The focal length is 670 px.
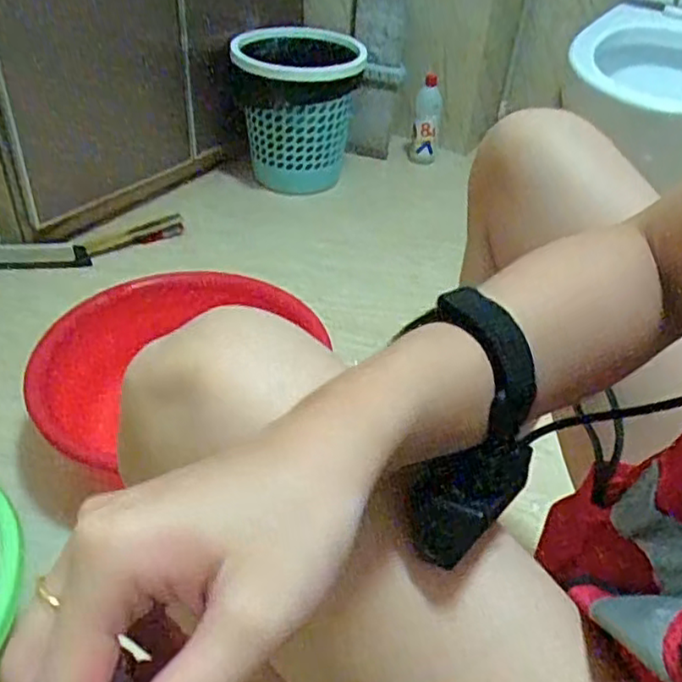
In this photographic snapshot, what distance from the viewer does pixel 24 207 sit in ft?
3.74

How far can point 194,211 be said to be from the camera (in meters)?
1.28

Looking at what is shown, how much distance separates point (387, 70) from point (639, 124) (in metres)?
0.53

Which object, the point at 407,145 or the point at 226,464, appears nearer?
the point at 226,464

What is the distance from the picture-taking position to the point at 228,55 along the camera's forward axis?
116.9cm

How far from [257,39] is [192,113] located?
0.662 feet

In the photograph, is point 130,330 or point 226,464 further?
point 130,330

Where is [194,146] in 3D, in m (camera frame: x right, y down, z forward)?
(-0.297, -0.393, 1.355)

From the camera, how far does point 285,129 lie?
1.29m

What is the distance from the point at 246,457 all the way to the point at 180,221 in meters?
0.96

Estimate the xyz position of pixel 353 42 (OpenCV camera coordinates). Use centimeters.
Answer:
(2.4, -59.3, 133.2)

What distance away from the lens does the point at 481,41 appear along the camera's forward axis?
4.771 ft

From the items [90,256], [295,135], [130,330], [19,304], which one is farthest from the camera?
[295,135]

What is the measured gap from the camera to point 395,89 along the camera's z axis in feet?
4.62

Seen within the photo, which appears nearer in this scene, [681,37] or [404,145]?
[681,37]

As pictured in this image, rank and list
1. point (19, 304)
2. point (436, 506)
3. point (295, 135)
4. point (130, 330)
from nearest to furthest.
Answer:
point (436, 506) < point (130, 330) < point (19, 304) < point (295, 135)

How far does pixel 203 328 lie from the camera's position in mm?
339

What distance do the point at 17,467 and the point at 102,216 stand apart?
539 mm

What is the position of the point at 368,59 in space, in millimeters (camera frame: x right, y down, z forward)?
(55, -561, 1336)

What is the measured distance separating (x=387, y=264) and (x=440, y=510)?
1.03 metres

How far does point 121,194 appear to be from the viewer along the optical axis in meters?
1.18

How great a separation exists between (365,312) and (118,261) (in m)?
0.46

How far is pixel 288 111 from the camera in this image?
125.2cm
